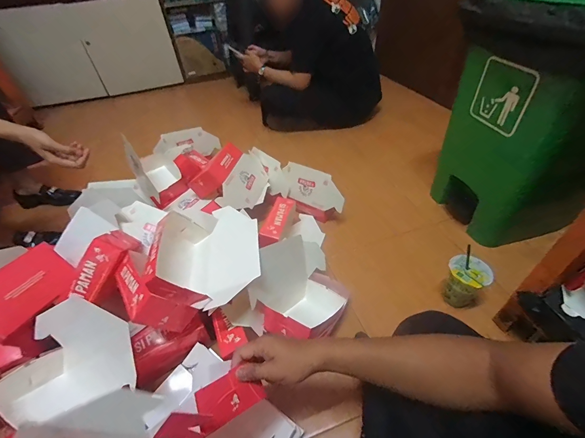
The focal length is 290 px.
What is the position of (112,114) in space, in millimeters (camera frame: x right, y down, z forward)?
(-1168, -676, 1857)

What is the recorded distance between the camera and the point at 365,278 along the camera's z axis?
33.13 inches

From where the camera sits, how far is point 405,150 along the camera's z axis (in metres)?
1.39

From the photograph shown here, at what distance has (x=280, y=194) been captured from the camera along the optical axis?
100.5 centimetres

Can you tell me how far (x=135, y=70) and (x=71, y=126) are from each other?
0.58 metres

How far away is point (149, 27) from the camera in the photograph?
75.10 inches

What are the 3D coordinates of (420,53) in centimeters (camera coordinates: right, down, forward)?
(78.8, -101.6, 175.8)

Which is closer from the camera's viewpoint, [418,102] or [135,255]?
[135,255]

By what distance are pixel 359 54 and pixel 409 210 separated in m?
0.80

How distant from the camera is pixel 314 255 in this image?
75.9 cm

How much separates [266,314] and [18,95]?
6.645 ft

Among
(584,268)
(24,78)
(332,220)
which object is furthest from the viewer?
(24,78)

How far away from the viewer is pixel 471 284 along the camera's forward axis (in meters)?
0.64

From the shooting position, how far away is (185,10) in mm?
1993

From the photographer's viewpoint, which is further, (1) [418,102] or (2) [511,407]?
(1) [418,102]

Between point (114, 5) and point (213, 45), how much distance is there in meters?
0.62

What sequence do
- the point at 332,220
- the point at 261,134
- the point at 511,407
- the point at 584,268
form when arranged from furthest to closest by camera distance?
the point at 261,134 → the point at 332,220 → the point at 584,268 → the point at 511,407

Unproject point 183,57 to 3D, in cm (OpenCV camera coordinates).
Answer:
(-79.4, -117.0, 207.8)

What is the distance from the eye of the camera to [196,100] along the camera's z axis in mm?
1925

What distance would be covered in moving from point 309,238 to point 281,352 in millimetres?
536

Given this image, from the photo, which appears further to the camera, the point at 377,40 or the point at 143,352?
the point at 377,40

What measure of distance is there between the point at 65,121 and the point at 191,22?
3.567 ft

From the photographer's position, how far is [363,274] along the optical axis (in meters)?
0.85
